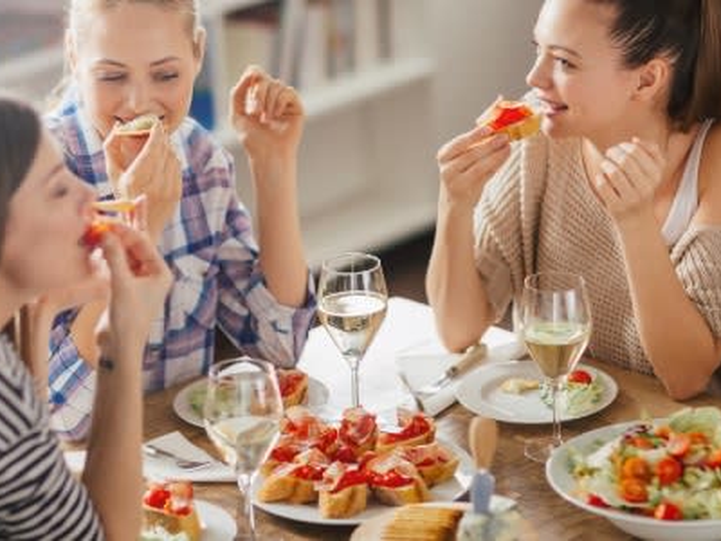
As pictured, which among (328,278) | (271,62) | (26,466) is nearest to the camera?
(26,466)

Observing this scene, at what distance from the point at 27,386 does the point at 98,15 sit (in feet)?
2.61

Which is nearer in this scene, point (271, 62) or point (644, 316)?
point (644, 316)

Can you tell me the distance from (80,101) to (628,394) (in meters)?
0.89

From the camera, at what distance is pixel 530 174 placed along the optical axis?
2.46m

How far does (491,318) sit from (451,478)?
21.3 inches

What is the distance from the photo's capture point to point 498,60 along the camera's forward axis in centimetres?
486

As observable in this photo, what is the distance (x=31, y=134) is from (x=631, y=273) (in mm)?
931

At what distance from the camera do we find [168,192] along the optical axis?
2.06 metres

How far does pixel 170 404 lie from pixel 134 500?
17.4 inches

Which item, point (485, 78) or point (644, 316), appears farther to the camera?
point (485, 78)

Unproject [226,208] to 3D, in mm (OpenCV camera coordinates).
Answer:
(-203, -94, 2387)

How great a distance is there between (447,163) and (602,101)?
0.25 metres

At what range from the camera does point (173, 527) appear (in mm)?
1740

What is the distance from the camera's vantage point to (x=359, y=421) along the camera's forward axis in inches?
75.6

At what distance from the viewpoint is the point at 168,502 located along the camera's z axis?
1757 millimetres

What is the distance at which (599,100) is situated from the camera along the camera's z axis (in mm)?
2293

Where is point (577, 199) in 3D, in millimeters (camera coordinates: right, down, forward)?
(330, -108, 2422)

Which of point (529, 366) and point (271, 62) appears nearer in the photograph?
point (529, 366)

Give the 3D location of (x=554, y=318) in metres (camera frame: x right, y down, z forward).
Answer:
(0.23, 0.06, 1.89)

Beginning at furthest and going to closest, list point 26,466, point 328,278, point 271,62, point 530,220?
1. point 271,62
2. point 530,220
3. point 328,278
4. point 26,466

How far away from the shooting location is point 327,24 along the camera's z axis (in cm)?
442

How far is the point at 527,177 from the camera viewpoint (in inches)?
96.9
